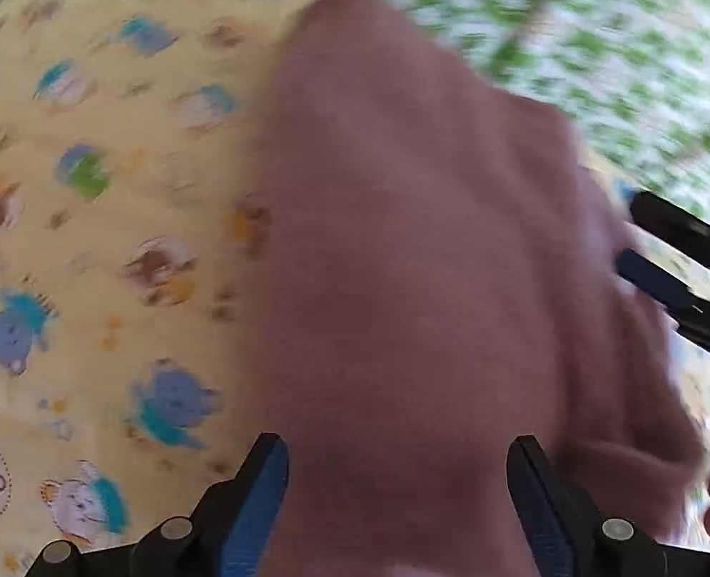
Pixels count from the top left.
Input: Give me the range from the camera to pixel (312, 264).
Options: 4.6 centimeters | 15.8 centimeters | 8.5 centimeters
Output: 15.8 centimeters
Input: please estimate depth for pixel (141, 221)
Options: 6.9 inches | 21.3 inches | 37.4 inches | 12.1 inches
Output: 6.9 inches
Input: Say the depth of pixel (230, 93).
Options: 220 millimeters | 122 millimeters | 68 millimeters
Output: 220 millimeters
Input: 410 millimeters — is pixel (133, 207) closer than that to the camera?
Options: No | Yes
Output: Yes
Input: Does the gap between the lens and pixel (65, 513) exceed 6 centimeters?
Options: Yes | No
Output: Yes
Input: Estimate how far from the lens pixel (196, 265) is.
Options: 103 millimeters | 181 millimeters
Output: 181 millimeters
